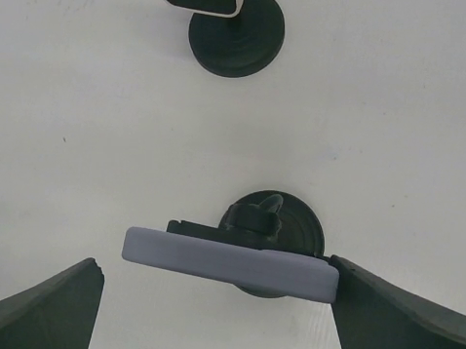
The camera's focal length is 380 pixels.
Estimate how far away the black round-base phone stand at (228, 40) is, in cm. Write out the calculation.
Physical size ≈ 11.0 cm
Edge pixels: (197, 59), (281, 11)
Size in the image = √((281 − 197)² + (59 − 11)²) = 97 px
Distance = focal length × physical size / size in the image = 380 × 11.0 / 97 = 43.1 cm
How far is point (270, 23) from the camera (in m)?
0.43
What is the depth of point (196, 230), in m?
0.20
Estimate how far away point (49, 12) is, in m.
0.50
